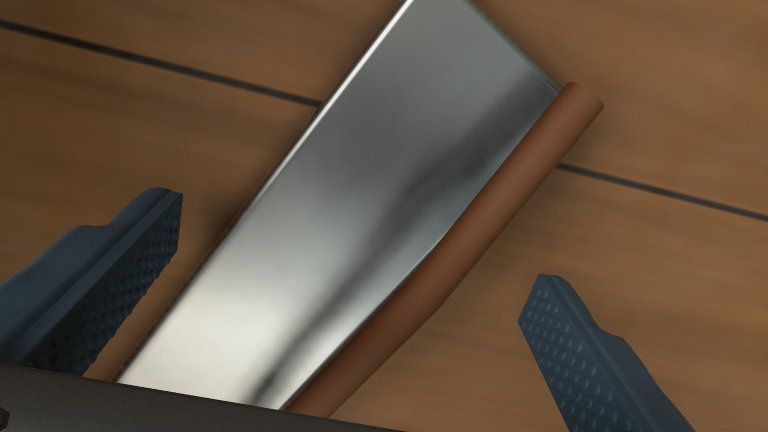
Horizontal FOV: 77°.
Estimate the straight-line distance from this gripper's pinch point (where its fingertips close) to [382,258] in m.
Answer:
0.015

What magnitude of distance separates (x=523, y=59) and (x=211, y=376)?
15.5 cm

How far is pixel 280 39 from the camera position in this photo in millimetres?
143

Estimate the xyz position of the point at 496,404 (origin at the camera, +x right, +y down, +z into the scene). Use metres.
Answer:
(0.047, 0.080, 0.205)

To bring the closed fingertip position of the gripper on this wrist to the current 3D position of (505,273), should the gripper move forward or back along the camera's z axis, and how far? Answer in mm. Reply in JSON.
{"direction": "forward", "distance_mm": 27}

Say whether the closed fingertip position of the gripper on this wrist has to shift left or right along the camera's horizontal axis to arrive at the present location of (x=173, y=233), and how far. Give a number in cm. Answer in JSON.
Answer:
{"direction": "left", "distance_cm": 5.3}

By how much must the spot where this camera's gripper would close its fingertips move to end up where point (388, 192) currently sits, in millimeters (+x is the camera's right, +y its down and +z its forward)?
(8, -22, 4)

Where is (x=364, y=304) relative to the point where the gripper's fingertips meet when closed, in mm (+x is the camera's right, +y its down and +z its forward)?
(0, 17, 20)

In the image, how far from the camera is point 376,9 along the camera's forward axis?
14.1cm

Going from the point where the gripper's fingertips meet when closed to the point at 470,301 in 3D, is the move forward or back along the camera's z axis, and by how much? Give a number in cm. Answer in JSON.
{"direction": "forward", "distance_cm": 3.1}

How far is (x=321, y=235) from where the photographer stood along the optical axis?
0.161 meters

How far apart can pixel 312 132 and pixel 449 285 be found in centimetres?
6.1

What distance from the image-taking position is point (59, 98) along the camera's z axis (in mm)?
147

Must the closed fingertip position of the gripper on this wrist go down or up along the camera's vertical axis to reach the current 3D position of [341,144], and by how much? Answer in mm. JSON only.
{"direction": "up", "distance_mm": 36}

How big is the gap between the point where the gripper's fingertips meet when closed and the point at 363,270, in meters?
0.015

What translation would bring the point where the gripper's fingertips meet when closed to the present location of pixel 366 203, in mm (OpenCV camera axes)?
(1, -18, 5)

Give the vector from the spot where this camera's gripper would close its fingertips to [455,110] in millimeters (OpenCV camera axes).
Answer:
(28, -46, -6)

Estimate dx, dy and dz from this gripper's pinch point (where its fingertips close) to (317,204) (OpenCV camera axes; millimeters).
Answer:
(-15, -18, 4)

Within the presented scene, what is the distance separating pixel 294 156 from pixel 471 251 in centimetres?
6.1

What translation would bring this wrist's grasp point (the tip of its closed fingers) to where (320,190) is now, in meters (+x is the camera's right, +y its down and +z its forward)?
(-0.014, -0.022, 0.002)
